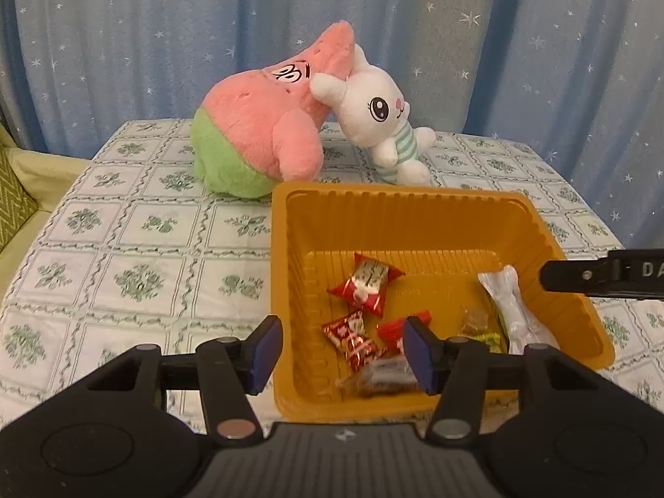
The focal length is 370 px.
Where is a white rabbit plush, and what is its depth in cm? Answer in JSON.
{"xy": [369, 105], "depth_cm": 40.2}
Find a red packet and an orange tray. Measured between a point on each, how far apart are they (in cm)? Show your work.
Red packet: pixel (364, 290), depth ≈ 30.6 cm
Orange tray: pixel (443, 236), depth ≈ 38.1 cm
Gap in the image plane ≈ 9.9 cm
Depth gap = 38.1 - 30.6 = 7.5 cm
Total distance = sqrt(gap in the image plane^2 + depth gap^2) = sqrt(9.9^2 + 7.5^2) = 12.4 cm
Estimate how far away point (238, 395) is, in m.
0.072
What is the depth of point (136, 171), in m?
0.438
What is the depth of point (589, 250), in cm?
43.7
